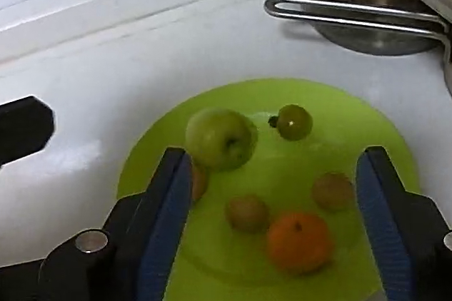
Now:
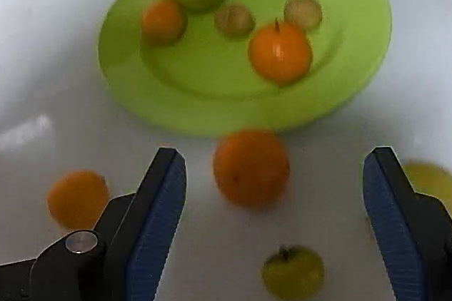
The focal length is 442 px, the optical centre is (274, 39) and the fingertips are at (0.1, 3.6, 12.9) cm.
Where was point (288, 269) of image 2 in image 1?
out of view
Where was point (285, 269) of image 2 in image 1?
out of view
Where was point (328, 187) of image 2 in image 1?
out of view
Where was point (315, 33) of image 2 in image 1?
[336, 218]
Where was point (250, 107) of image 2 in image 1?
[262, 296]
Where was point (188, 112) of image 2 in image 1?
[200, 291]
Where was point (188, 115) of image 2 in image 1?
[200, 295]
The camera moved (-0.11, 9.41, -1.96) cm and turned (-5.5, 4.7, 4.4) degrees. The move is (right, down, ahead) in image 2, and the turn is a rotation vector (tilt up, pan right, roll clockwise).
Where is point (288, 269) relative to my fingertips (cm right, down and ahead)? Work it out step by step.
In image 1: out of view, so can't triangulate
Depth by eye: about 18.2 cm
Right of the camera: about 0.6 cm
Down from the camera: about 10.5 cm
From the fingertips = (right, down, depth) - fingertips = (0.6, 10.5, 18.2) - (0.1, 3.6, 12.9) = (0.5, 6.9, 5.3) cm
Would the fingertips close on that exact spot? no
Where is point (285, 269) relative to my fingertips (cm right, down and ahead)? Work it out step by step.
In image 1: out of view, so can't triangulate
Depth by eye: about 18.3 cm
Right of the camera: about 0.5 cm
Down from the camera: about 10.6 cm
From the fingertips = (right, down, depth) - fingertips = (0.5, 10.6, 18.3) - (0.1, 3.6, 12.9) = (0.4, 7.0, 5.4) cm
Would the fingertips close on that exact spot? no
